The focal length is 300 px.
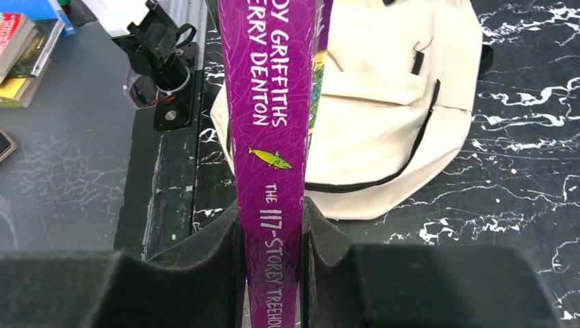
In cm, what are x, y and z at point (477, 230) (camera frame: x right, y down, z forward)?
(23.1, 7.9, 36.3)

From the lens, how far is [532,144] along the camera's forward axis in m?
0.395

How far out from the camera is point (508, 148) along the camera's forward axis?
39.9 cm

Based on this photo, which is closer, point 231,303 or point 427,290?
point 427,290

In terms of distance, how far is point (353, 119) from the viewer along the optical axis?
1.272 ft

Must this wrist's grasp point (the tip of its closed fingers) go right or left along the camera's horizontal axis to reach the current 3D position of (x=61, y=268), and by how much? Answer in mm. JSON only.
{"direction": "left", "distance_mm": 18}

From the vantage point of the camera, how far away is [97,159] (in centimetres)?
51.5

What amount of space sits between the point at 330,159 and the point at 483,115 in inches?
10.25

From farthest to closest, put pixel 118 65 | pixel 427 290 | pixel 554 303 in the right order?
pixel 118 65, pixel 554 303, pixel 427 290

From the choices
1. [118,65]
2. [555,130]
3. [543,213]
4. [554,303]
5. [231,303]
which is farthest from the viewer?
[118,65]

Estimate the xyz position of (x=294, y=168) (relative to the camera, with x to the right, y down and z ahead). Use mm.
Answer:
(1, 0, 90)

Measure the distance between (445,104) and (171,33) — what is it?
413 mm

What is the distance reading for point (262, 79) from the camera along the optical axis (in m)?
0.074

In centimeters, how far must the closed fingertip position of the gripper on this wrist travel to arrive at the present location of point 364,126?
25.8

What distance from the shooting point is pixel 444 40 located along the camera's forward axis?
16.47 inches

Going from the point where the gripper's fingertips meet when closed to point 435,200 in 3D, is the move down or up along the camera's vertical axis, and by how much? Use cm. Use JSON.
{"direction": "down", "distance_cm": 2.6}

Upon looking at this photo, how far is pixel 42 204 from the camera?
49.5 cm

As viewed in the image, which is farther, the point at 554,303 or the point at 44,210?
the point at 44,210

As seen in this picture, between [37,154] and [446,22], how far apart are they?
0.733 m

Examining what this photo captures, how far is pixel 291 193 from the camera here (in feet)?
0.310

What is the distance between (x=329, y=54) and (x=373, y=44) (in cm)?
6.6

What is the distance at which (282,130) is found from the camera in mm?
83

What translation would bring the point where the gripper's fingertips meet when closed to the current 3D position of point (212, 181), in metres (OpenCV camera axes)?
(-0.112, 0.005, 0.307)

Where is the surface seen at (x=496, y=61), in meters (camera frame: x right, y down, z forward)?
(0.322, -0.165, 0.459)

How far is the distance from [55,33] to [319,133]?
68.3cm

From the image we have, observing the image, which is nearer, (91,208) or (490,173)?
(490,173)

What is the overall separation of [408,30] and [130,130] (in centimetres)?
48.7
